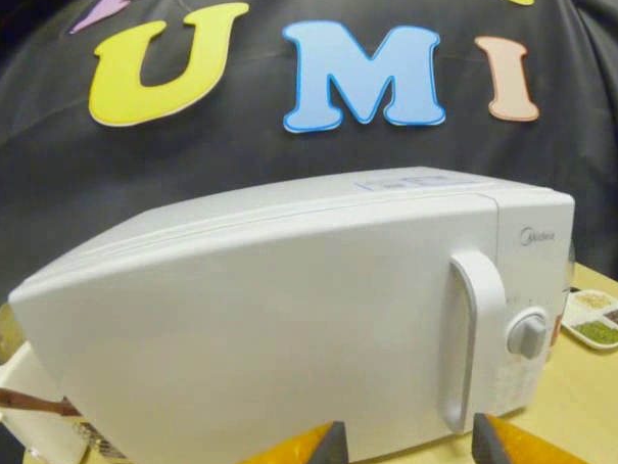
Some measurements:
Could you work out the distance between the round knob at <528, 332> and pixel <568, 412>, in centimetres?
16.5 centimetres
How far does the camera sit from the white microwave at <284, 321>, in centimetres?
18.8 centimetres
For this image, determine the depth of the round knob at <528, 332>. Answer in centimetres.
19.7 centimetres
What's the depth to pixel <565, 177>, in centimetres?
69.8 centimetres
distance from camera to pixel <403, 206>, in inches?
7.3 inches
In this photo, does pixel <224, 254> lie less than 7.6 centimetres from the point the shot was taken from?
No
